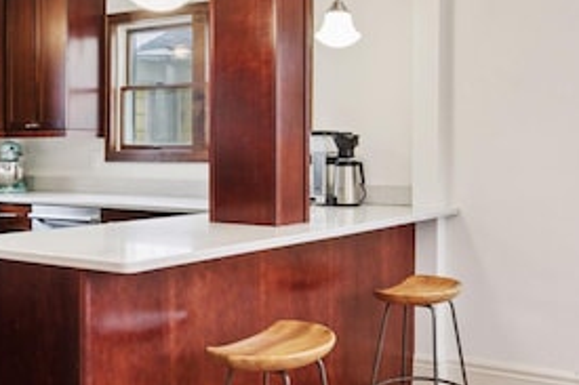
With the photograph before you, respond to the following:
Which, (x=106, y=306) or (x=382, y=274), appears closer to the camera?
(x=106, y=306)

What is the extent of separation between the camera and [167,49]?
5049mm

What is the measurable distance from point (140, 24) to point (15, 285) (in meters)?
3.25

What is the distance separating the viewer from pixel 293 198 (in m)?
3.01

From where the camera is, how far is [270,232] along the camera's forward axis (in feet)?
8.92

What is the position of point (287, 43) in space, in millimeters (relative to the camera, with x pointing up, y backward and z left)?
(591, -2943, 4)

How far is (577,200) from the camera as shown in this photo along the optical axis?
3395 mm

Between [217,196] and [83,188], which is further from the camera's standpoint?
[83,188]

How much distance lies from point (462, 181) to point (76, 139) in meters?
2.97

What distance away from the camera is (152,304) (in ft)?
7.41

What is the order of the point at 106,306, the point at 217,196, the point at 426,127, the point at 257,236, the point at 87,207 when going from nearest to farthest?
the point at 106,306, the point at 257,236, the point at 217,196, the point at 426,127, the point at 87,207

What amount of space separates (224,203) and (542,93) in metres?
1.58

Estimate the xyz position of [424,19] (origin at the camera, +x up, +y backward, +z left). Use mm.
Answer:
(863, -3677, -676)

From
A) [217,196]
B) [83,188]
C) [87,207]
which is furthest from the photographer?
[83,188]

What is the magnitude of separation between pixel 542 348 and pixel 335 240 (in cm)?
122

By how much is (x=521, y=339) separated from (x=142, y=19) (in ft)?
10.5

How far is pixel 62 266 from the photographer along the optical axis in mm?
2079

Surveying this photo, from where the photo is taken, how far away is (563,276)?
11.3 feet

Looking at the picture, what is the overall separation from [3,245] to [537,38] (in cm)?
249

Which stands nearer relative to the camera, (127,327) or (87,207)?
(127,327)

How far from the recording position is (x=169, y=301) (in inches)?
91.1

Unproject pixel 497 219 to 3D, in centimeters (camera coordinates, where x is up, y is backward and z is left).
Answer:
(-13, -363, -102)

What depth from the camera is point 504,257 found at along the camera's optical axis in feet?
11.9
